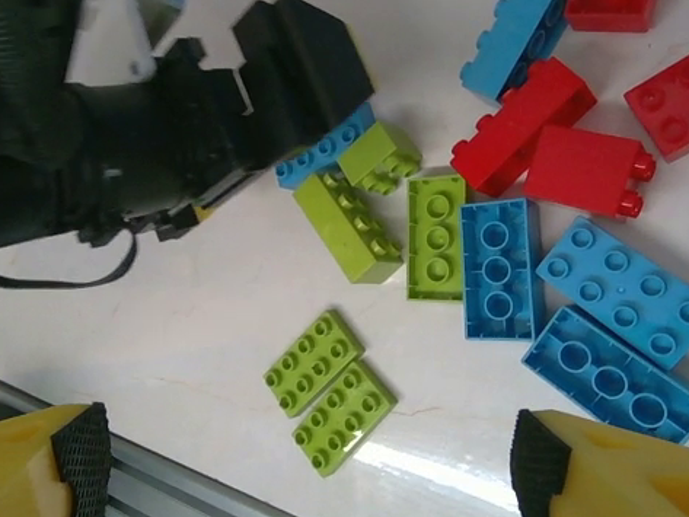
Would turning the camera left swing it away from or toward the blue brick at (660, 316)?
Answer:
away from
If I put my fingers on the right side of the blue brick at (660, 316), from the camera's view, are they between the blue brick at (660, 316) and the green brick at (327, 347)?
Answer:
no
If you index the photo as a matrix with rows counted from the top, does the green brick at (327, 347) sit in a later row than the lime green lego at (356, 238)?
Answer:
yes
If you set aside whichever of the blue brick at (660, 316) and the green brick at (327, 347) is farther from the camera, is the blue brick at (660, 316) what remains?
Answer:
yes
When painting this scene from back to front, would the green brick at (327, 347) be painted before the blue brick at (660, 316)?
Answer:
yes
